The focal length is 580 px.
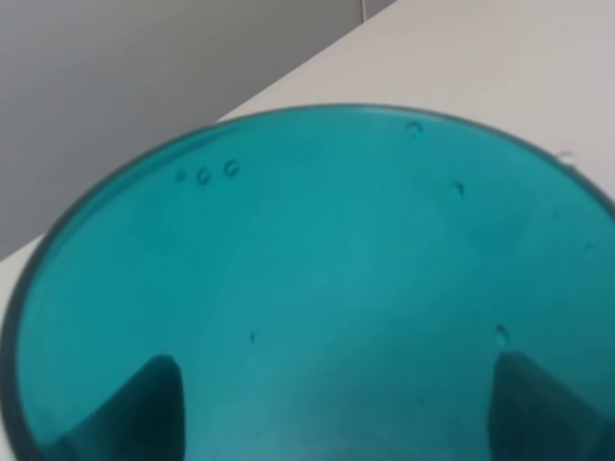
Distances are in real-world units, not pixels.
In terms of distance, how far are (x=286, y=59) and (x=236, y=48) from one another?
2.15 inches

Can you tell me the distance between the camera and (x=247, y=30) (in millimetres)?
472

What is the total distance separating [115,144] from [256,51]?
0.471 feet

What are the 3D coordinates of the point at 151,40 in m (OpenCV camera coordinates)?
(-0.109, -0.132, 0.416)

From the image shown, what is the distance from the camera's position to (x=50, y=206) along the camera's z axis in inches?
15.86

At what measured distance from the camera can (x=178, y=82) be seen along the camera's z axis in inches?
17.46

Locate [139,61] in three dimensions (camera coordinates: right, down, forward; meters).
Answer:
(-0.117, -0.117, 0.414)

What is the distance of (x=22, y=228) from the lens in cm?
39.3

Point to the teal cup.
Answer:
[317, 289]

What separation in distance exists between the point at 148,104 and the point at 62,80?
6.6 centimetres

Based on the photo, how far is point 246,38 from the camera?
475mm

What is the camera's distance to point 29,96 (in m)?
0.366

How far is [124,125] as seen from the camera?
422 millimetres

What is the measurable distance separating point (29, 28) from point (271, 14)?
194mm

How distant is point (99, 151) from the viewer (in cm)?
41.5
